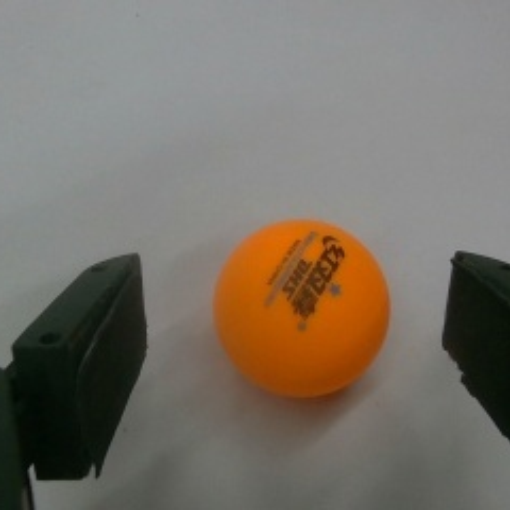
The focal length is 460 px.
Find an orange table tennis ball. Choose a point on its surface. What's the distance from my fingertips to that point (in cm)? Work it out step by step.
Where the fingertips would meet: at (290, 285), depth ≈ 11.4 cm
Orange table tennis ball: at (302, 307), depth ≈ 8.8 cm
Forward = object depth − fingertip depth = 8.8 − 11.4 = -2.6 cm
Right of the fingertips ≈ 0.0 cm
Down from the fingertips ≈ 0.2 cm
Straight-line distance = √(forward² + right² + down²) = √((-2.6)² + 0.0² + 0.2²) = 2.6 cm
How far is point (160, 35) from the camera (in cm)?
19.2
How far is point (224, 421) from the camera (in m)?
0.112
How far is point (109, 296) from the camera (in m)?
0.079
